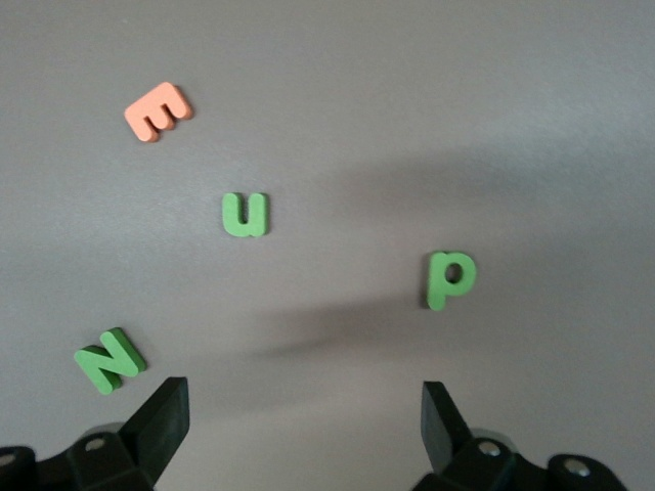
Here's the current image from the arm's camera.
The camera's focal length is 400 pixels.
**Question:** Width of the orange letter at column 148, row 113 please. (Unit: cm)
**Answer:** 2.1 cm

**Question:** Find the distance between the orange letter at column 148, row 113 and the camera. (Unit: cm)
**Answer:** 21.3 cm

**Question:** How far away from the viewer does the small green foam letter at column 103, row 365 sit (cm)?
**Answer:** 23.3 cm

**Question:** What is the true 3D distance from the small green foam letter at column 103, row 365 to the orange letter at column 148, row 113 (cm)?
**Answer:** 14.9 cm

